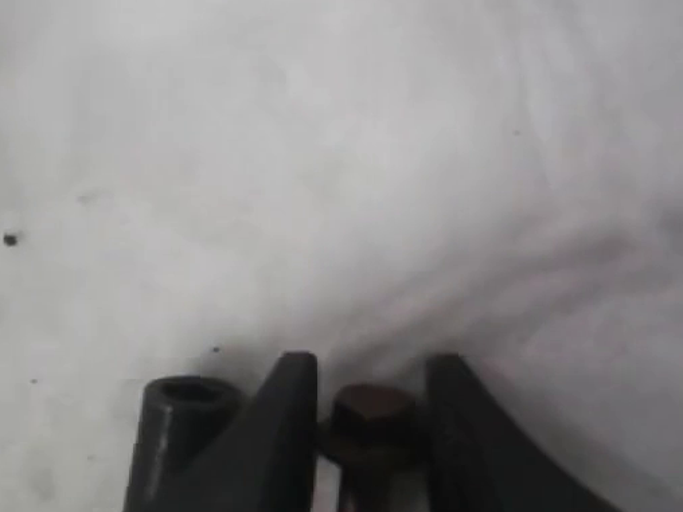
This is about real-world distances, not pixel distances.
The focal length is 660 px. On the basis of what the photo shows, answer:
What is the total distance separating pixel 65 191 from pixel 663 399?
12.7cm

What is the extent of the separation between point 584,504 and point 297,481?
0.132 feet

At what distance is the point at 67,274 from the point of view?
0.489 feet

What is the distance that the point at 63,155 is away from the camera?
0.487ft

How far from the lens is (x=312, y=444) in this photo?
0.11 meters

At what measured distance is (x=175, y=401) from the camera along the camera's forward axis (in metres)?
0.12

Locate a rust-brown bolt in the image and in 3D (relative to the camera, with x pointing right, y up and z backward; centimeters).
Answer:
(373, 415), at (0.5, -2.7, -11.4)

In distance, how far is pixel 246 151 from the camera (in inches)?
5.31

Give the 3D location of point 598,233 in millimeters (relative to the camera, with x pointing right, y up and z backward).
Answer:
(45, 4, -115)

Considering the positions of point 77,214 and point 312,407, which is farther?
point 77,214

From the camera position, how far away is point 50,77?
14.9cm

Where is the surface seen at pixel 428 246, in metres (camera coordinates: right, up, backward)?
(0.016, 0.002, -0.124)

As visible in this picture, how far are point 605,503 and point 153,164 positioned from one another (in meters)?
0.11

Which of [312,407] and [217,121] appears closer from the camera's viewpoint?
[312,407]

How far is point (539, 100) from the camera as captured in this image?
0.382ft

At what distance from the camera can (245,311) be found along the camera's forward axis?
0.448 ft

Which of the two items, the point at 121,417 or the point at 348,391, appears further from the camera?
the point at 121,417
